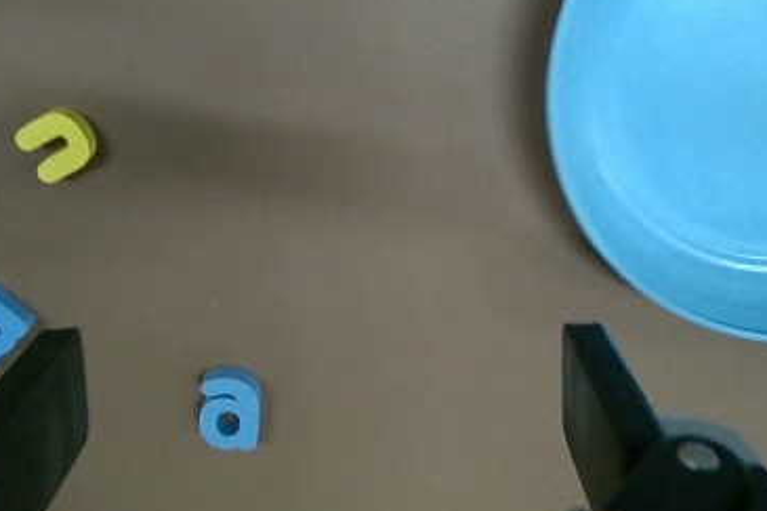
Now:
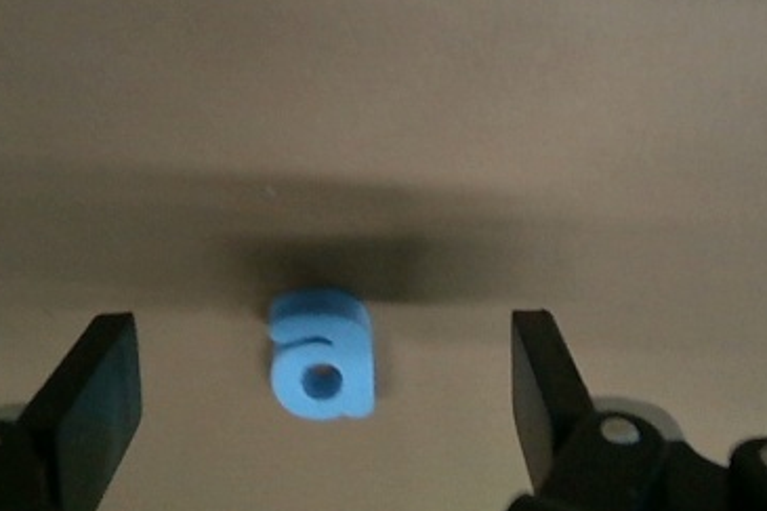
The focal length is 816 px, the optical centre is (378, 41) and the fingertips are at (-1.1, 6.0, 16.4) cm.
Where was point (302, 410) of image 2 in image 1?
[215, 442]
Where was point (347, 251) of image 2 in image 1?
[252, 343]
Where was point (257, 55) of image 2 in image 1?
[216, 231]
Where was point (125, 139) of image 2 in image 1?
[139, 267]
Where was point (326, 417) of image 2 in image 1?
[228, 448]
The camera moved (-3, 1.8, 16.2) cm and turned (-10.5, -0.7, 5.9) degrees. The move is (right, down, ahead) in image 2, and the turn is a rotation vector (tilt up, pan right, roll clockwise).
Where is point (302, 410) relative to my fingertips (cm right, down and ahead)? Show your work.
Match in image 1: (215, 442)
Lens distortion: small
Corrected for the turn = (215, 442) rotated by (10.5, 0.7, -5.9) degrees = (268, 282)
Shift in y = 282 - 410 = -128 px
Pixels from centre = 282 - 41 = 241 px
Depth = (focal length * move down - pixels from centre * move ahead) / shift = (816 * 1.8 - 241 * 16.2) / (-128) = (1468.8 - 3904.2) / (-128) = -2435.4 / (-128) = 19.0 cm
Right of the camera = (x - centre x) * depth / focal length = (302 - 378) * 19.0 / 816 = -1.8 cm
Down from the camera = (y - centre y) * depth / focal length = (410 - 41) * 19.0 / 816 = 8.6 cm
Offset = (right, down, depth) - fingertips = (-1.8, 8.6, 19.0) - (-1.1, 6.0, 16.4) = (-0.7, 2.6, 2.6) cm
If I closed now, would that point be between the fingertips? no
